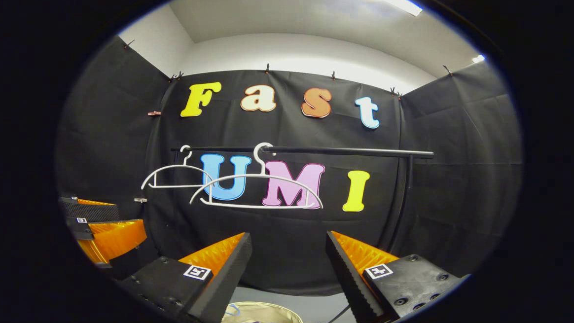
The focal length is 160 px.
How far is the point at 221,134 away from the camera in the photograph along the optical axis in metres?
0.88

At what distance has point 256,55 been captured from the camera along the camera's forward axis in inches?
47.40

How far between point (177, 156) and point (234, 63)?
1.09 meters

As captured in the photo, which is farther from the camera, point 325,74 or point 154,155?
point 325,74

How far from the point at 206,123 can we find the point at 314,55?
4.349 ft

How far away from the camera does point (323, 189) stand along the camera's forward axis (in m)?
0.91

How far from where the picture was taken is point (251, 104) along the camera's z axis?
921mm

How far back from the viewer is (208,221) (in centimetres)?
85.0

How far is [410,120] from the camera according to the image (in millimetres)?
932

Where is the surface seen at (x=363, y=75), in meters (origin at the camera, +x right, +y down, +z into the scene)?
(0.757, -0.979, 1.221)

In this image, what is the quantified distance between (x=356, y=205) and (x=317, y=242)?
0.37 meters

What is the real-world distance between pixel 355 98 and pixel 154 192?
64.48 inches

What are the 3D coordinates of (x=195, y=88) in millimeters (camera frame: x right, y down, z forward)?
(-659, -602, 883)

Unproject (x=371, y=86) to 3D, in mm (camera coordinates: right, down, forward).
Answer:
(698, -715, 1040)

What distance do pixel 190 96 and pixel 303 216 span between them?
117.7cm

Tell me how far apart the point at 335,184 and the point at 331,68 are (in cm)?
119.9

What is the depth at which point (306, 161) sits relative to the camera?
915 mm

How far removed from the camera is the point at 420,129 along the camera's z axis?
0.82m

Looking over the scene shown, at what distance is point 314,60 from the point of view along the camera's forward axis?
1.26m
